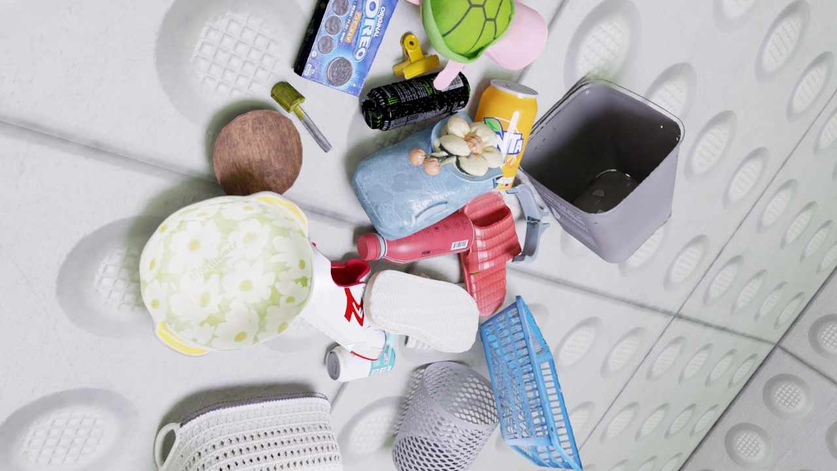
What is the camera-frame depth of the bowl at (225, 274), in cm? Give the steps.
Edge pixels: (139, 274), (313, 274)
Real span across the view ≈ 20.1 cm
Apparent span = 313 − 139 = 174 px
Focal length ≈ 600 px
Depth = focal length × real span / apparent span = 600 × 20.1 / 174 = 69.3 cm
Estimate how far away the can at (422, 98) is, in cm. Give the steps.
Edge pixels: (362, 114), (469, 85)
Real span across the view ≈ 13.7 cm
Apparent span = √((469 − 362)² + (114 − 85)²) = 111 px
Depth = focal length × real span / apparent span = 600 × 13.7 / 111 = 74.1 cm
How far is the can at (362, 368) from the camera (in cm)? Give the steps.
Edge pixels: (325, 364), (393, 364)
Real span across the view ≈ 10.8 cm
Apparent span = 393 − 325 = 68 px
Depth = focal length × real span / apparent span = 600 × 10.8 / 68 = 95.3 cm
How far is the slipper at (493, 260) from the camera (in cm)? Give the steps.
Edge pixels: (478, 195), (498, 309)
Real span across the view ≈ 18.6 cm
Apparent span = √((498 − 478)² + (309 − 195)²) = 116 px
Depth = focal length × real span / apparent span = 600 × 18.6 / 116 = 96.2 cm
